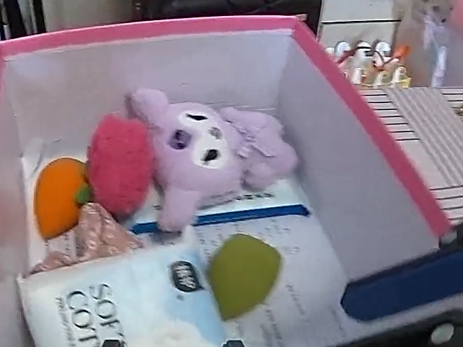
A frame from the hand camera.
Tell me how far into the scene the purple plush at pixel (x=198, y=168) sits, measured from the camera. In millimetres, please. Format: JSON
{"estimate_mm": 319}
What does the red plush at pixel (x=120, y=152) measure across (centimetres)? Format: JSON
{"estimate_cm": 4.0}
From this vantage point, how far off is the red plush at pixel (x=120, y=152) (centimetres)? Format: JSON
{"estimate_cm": 30.8}
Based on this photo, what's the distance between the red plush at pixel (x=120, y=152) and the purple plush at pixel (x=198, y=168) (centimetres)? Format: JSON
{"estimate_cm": 4.9}
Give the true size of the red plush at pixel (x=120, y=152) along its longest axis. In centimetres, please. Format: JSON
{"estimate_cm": 6.3}
